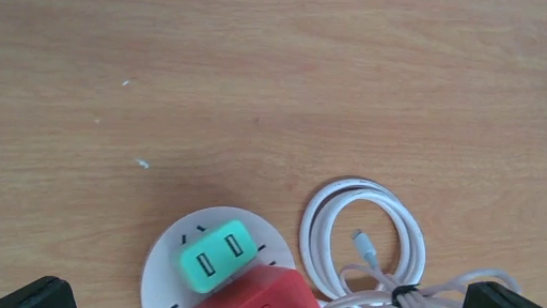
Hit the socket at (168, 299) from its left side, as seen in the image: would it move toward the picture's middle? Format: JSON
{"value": "yes"}
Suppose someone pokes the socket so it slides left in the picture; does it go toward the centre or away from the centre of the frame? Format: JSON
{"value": "away from the centre"}
